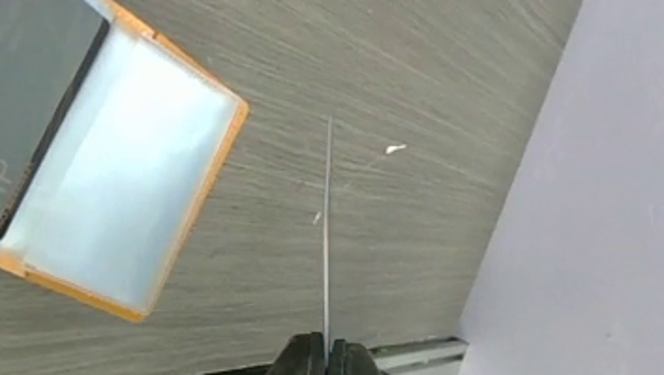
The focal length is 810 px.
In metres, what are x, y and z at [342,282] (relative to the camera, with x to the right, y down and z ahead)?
(0.007, 0.065, 0.548)

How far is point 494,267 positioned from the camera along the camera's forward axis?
32.64 inches

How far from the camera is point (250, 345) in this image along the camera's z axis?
47.3cm

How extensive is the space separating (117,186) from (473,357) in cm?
60.6

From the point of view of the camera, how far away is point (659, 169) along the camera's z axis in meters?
0.768

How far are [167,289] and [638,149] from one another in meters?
0.549

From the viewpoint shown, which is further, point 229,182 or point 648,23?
point 648,23

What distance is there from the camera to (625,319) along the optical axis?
767 millimetres

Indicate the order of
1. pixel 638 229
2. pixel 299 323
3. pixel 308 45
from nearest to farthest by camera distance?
1. pixel 308 45
2. pixel 299 323
3. pixel 638 229

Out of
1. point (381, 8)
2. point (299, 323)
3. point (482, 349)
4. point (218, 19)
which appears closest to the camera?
point (218, 19)

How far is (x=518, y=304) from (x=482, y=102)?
0.840 ft

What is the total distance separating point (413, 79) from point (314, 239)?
128 mm

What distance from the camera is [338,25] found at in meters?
0.437

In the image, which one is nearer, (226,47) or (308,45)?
(226,47)

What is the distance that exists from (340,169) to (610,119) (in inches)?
16.03

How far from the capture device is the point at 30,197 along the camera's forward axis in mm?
281

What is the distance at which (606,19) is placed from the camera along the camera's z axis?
808 millimetres

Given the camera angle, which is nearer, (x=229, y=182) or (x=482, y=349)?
(x=229, y=182)

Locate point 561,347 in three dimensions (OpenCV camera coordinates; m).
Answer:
(0.229, 0.160, 0.793)

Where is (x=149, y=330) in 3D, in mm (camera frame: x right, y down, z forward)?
(-87, 69, 384)

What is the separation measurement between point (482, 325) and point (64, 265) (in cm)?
60.9

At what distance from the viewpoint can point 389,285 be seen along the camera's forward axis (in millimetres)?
620

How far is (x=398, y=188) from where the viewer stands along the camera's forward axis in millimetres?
572
